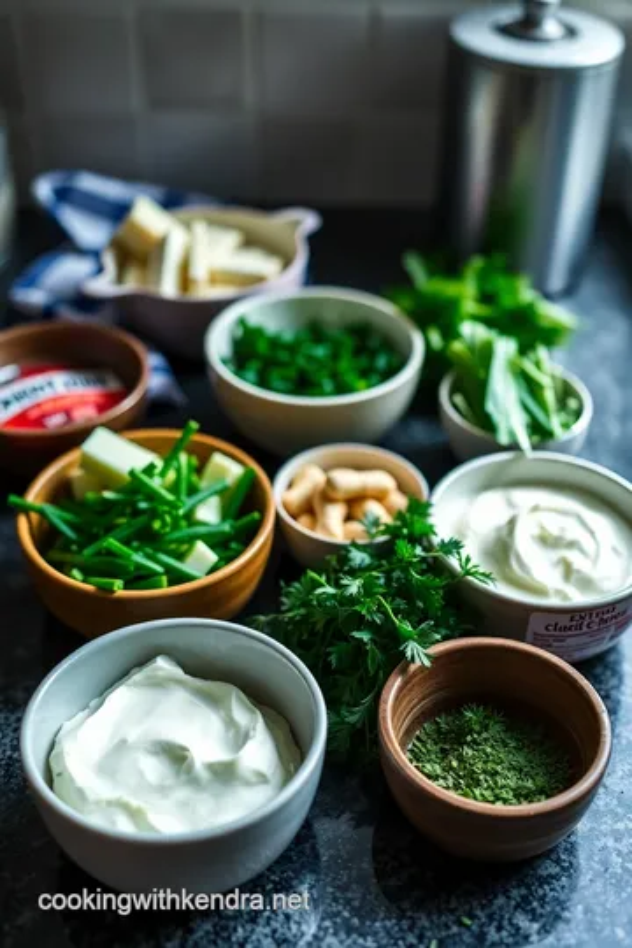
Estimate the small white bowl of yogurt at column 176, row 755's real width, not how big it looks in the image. about 130 millimeters
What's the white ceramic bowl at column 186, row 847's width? about 130 millimeters
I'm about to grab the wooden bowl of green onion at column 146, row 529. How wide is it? about 125 millimeters
